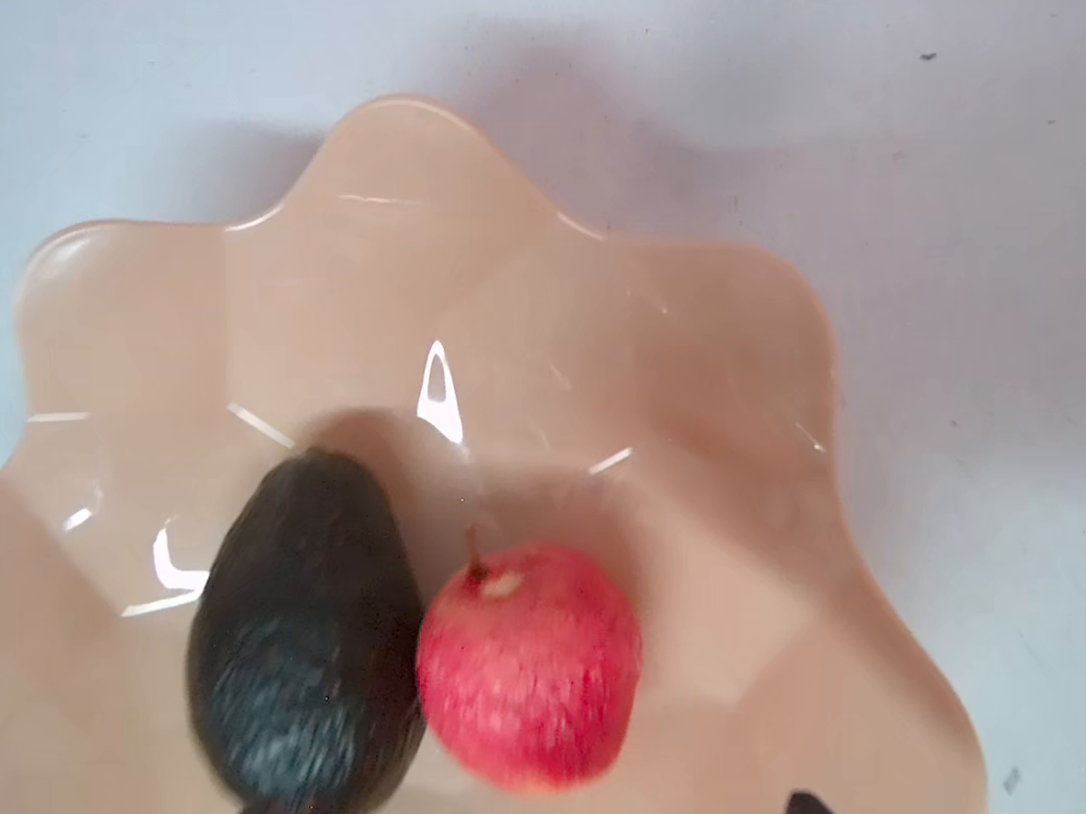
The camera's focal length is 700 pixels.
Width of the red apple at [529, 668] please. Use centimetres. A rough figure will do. I'd say 5 cm.
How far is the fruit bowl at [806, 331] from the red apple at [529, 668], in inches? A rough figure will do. roughly 4 in
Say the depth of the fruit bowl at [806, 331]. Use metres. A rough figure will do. Somewhere near 0.14 m.
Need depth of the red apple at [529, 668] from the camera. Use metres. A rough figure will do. Depth: 0.16 m.
